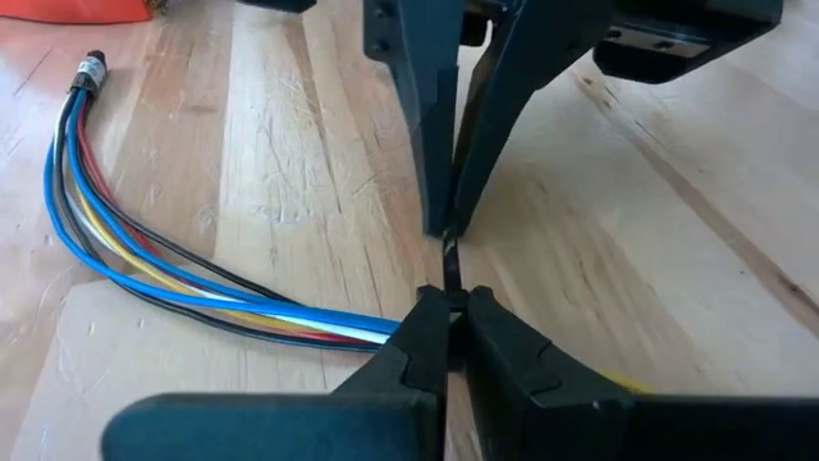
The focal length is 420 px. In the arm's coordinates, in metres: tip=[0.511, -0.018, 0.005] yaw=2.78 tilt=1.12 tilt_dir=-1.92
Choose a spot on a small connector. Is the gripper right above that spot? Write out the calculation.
Small connector: at (92, 71)
Spot straight below the gripper: (449, 330)
Offset right in the picture ~ -0.174 m
Offset up in the picture ~ 0.143 m
Picture right, in the arm's axes = (cos(yaw), sin(yaw)) = (cos(2.78), sin(2.78)) = (-0.935, 0.354)
Picture up, in the arm's axes = (-sin(yaw), cos(yaw)) = (-0.354, -0.935)
Move = offset right * picture right + offset up * picture up = -0.174 * (-0.935, 0.354) + 0.143 * (-0.354, -0.935) = (0.112, -0.195) m
Goal = tip + move = (0.511, -0.018) + (0.112, -0.195) = (0.623, -0.213) m
Length of the move = sqrt(0.112**2 + (-0.195)**2) = 0.225 m
Lined up (within 0.02 m)? 0.225 >= 0.02, so no
